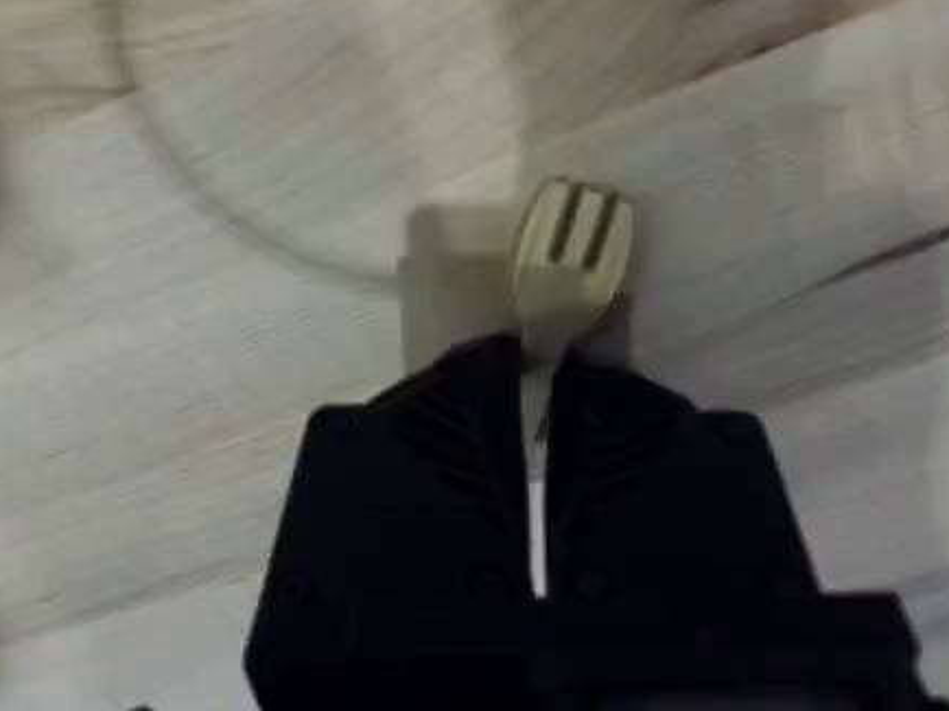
**The wooden fork is how far from the camera? In centimetres, please.**
18.8cm from the camera.

**Judging by the image, how wide do you think the wooden fork is? In centimetres, please.**
Somewhere near 2.8cm.

